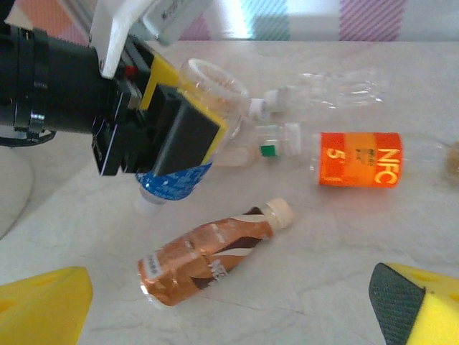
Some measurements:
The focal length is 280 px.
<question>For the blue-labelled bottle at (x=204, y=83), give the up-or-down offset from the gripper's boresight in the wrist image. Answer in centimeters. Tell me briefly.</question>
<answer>Roughly 4 centimetres up.</answer>
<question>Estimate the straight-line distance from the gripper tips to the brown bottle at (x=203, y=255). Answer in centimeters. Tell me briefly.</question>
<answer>I estimate 18 centimetres.</answer>
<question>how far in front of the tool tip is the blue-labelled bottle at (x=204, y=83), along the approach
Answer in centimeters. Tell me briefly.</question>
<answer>About 17 centimetres along the axis.</answer>
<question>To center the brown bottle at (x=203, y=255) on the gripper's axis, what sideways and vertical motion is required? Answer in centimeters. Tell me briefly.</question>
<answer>Go 2 centimetres left and 11 centimetres down.</answer>
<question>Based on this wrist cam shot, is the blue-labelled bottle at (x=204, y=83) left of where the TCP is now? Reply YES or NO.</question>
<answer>YES</answer>
